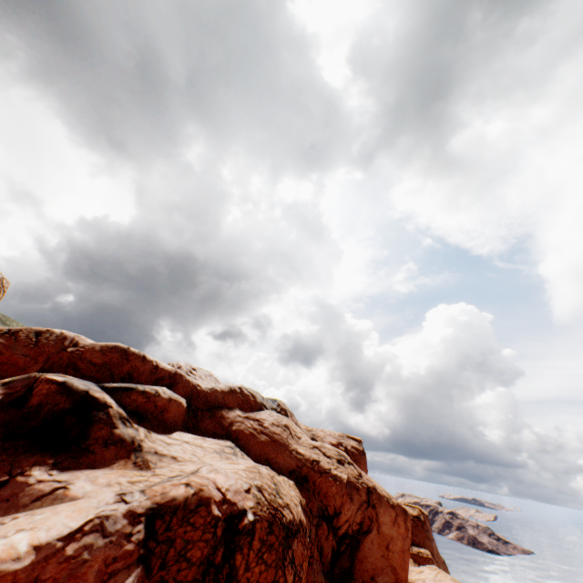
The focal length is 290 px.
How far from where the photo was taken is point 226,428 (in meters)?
27.7

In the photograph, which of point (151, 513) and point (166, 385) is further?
point (166, 385)

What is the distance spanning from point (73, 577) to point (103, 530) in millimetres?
1557

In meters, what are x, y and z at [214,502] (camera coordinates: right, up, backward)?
(-3.90, -10.69, -14.77)

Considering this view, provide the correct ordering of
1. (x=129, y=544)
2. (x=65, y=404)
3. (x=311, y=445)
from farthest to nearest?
(x=311, y=445) > (x=65, y=404) > (x=129, y=544)

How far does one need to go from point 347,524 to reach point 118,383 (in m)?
23.5

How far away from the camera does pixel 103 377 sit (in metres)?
25.5

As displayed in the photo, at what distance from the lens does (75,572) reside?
10633 mm

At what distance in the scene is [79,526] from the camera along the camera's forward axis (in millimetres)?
11828

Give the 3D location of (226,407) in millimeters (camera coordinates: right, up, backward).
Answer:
(-6804, -12134, -30453)

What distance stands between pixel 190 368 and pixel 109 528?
27.9m

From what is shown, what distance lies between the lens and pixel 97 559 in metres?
11.2

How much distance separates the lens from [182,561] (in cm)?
1250

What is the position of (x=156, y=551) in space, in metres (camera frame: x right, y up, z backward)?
(-5.82, -11.19, -12.54)

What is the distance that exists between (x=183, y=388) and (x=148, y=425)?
677 cm

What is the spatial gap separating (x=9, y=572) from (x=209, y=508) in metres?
7.24

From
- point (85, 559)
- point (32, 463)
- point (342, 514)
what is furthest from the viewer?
point (342, 514)

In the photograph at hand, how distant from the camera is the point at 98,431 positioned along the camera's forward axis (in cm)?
1861

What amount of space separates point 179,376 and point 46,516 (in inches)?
657

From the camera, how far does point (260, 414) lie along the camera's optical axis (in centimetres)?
3144

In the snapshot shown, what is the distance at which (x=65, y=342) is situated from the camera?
88.7 feet

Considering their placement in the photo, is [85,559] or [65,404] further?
[65,404]

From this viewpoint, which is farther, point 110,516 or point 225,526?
point 225,526
